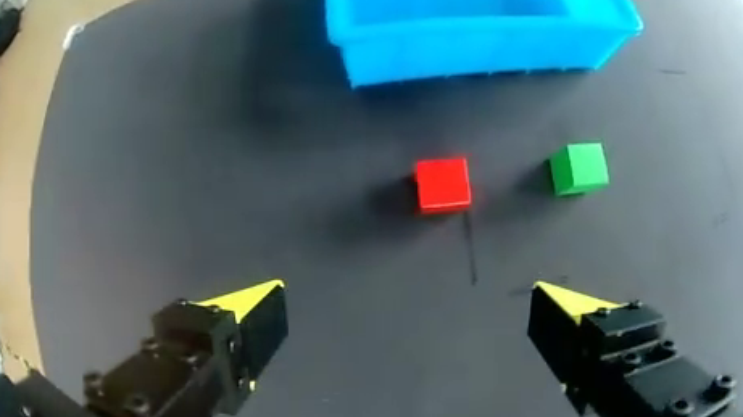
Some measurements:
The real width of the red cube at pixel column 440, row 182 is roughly 32 millimeters.
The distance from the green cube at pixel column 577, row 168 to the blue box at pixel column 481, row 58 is 102 millimeters.
